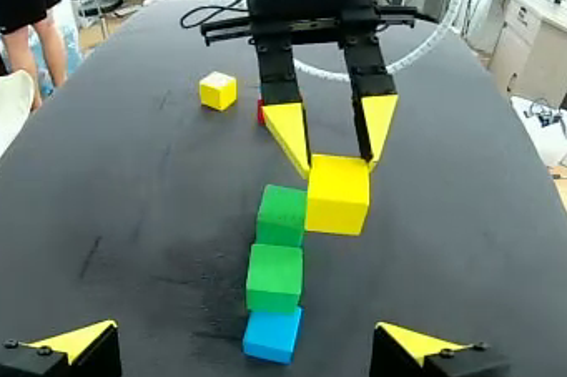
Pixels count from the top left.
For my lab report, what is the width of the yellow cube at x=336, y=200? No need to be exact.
Approx. 3 centimetres.
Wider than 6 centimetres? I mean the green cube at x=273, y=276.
No.
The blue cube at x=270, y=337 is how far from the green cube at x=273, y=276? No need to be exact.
Approx. 4 centimetres.
